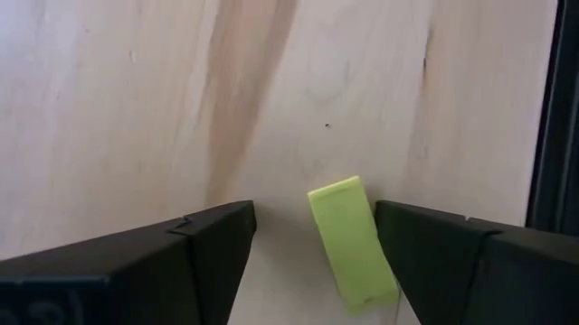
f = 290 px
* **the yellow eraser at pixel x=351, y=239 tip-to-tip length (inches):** 1.9
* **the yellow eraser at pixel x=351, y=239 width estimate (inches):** 0.7
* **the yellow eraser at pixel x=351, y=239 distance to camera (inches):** 4.2
